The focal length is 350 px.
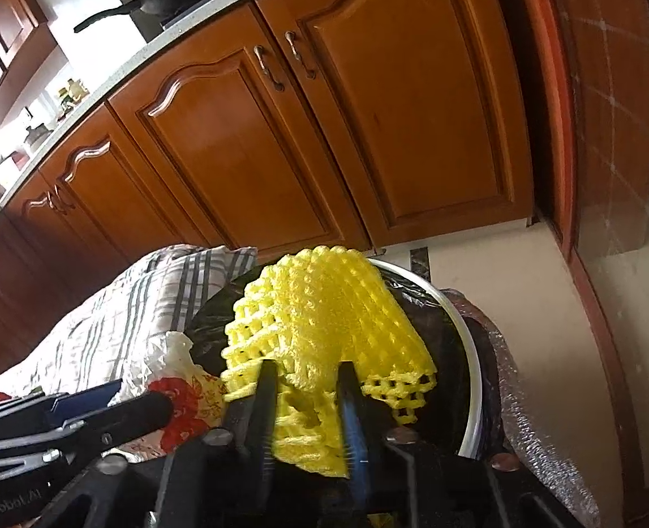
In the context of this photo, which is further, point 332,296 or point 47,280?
point 47,280

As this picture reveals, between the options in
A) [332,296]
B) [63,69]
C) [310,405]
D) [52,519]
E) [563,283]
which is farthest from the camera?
[63,69]

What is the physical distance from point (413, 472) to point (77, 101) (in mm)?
1665

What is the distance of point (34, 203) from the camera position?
957 millimetres

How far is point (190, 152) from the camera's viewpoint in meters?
0.785

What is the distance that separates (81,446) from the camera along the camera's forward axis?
0.080 meters

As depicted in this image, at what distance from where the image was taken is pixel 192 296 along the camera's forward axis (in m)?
0.335

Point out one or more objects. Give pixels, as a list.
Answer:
- yellow foam net [327,322]

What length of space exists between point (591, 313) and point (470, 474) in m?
0.722

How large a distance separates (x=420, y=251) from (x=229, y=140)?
56.6cm

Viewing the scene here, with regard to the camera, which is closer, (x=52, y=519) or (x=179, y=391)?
(x=52, y=519)

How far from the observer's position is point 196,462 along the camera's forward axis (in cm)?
6.3

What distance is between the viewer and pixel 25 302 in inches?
41.34

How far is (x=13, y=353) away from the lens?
3.127 feet

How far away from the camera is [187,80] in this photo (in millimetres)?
651

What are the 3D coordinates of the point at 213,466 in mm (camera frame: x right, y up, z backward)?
(-24, -44, -64)

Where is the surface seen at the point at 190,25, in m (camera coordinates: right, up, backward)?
(-0.261, 0.492, -0.556)

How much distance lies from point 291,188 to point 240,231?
0.701 feet
